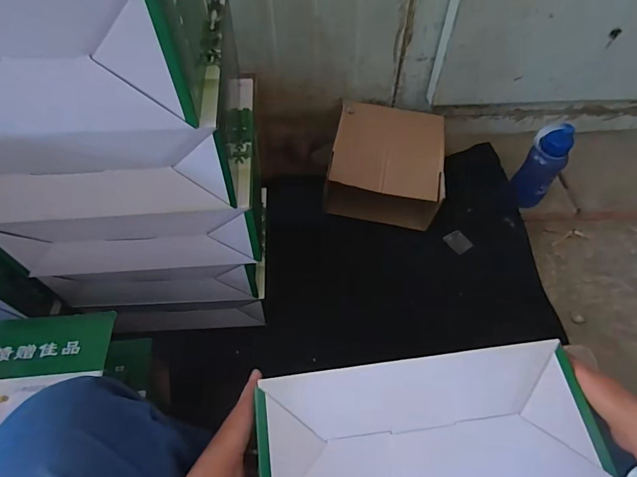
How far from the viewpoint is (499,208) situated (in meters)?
0.95

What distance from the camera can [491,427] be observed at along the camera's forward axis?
41.8 centimetres

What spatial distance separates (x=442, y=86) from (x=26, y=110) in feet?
2.73

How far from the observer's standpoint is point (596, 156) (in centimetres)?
107.4

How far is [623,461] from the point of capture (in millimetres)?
388

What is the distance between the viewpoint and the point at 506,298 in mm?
877

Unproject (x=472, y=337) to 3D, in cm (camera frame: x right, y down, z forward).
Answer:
(32.3, 20.8, 83.0)

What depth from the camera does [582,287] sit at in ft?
2.97

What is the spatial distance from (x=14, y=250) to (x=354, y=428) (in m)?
0.50

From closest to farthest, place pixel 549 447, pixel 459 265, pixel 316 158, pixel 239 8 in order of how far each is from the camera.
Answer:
pixel 549 447, pixel 239 8, pixel 459 265, pixel 316 158

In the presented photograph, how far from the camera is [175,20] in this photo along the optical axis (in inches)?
12.12

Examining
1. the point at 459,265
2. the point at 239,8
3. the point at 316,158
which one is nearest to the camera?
the point at 239,8

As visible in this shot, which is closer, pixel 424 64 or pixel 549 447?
pixel 549 447

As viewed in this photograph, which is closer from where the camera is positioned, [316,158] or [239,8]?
[239,8]

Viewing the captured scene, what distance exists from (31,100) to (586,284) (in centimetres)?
106.9

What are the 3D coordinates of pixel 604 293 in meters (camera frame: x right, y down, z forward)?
(0.642, 0.124, 0.891)

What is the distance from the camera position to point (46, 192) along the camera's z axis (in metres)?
0.49

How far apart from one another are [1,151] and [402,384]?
51.3 centimetres

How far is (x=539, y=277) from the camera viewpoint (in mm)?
914

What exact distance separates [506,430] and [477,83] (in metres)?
0.80

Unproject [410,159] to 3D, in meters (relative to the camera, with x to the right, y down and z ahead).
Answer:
(0.214, -0.183, 0.922)

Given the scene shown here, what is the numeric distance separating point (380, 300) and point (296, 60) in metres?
0.58
